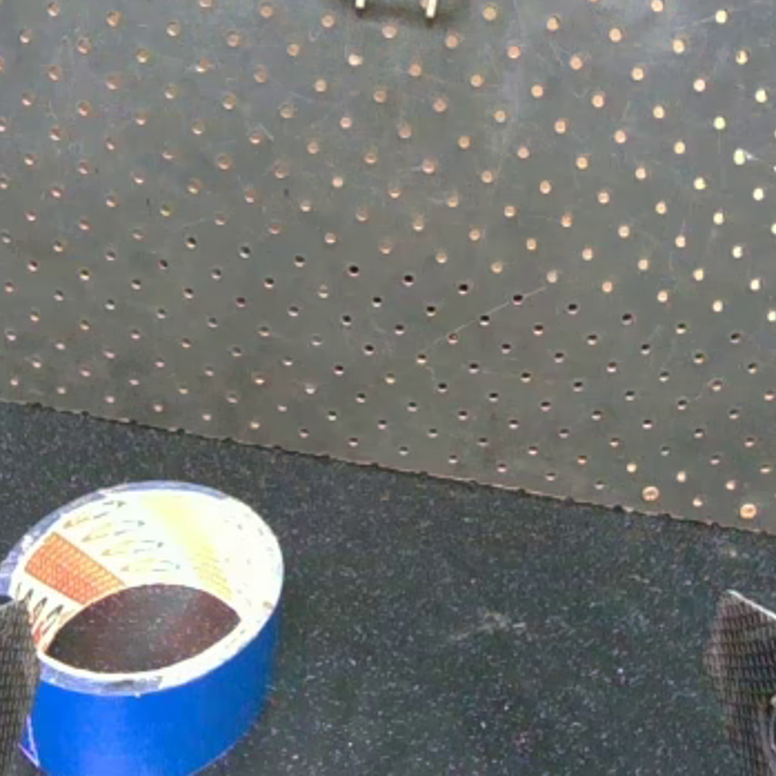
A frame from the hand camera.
- If the left half of the photo were blacked out, could you still see the tape roll near (x=143, y=574)? Return JSON.
- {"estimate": "no"}
- Is nudging the tape roll near (x=143, y=574) to the left in the camera frame the way to close the gap between it and the gripper? Return JSON.
- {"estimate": "no"}
- If the robot shifts sideways to the camera's left, does it go away from or toward the pegboard near (x=603, y=241)? Return JSON.
- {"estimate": "away from"}
